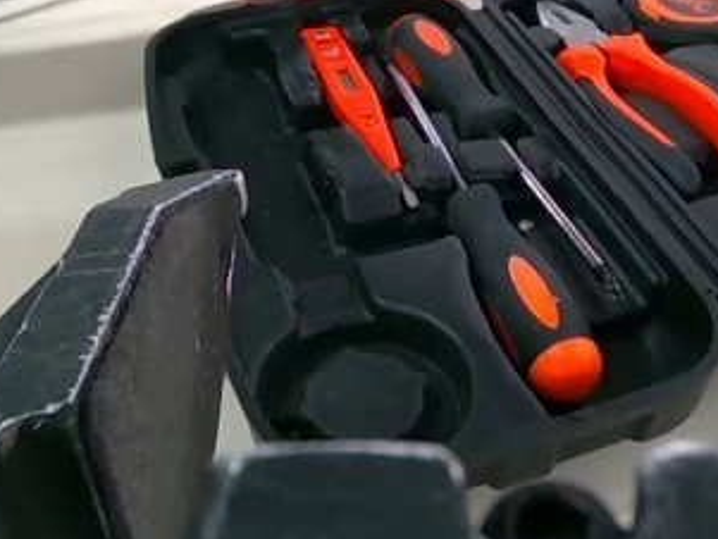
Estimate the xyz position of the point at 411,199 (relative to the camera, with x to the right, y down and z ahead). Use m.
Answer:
(0.018, -0.025, 0.322)

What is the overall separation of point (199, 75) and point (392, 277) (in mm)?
150

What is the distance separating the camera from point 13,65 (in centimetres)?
42.2

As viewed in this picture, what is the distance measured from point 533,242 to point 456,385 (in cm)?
6.5

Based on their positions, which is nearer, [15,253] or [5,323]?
[5,323]

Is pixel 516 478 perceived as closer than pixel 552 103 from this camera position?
Yes

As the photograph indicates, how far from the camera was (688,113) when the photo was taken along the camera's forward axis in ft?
1.174

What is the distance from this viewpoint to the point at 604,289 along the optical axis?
292mm

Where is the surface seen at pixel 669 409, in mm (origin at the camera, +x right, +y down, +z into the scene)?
(82, 37, 249)

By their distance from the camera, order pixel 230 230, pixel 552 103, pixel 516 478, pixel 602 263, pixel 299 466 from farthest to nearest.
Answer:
pixel 552 103 > pixel 602 263 > pixel 516 478 > pixel 230 230 > pixel 299 466

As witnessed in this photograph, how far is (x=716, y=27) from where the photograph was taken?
1.309 ft

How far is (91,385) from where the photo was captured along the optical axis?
6.4 cm

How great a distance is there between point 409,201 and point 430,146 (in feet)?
0.094

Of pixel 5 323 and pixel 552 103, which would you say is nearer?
pixel 5 323

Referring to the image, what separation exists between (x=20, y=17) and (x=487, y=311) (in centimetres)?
29.4

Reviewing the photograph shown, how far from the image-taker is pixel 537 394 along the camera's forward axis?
0.264 m

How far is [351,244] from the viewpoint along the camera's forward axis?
31.4 centimetres

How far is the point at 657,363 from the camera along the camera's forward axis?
274mm

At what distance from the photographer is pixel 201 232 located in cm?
9.0

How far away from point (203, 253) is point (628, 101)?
0.311 meters

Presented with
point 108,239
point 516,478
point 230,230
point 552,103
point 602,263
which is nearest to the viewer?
point 108,239

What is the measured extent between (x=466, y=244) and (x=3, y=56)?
245 millimetres

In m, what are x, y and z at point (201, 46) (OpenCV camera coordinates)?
(-0.065, -0.094, 0.395)
